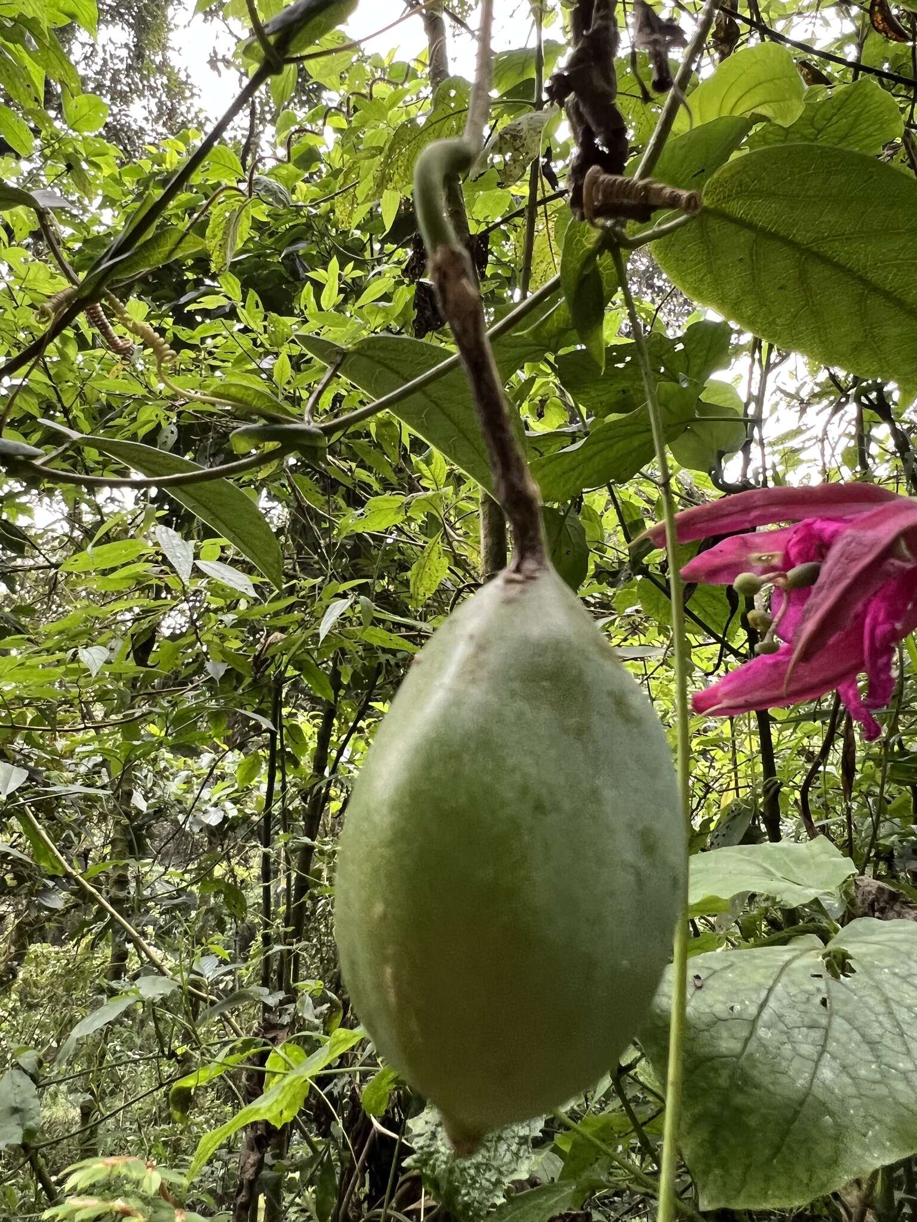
the large green leaf @ (437,397) to the green hanging fruit @ (511,860) straight line: 170 mm.
longest side of the green hanging fruit @ (511,860): 94 mm.
width of the green hanging fruit @ (511,860): 56 mm.
farther object (the brown stem @ (491,404) | the large green leaf @ (437,397)): The large green leaf.
viewer distance to the green hanging fruit @ (511,860): 178 mm.
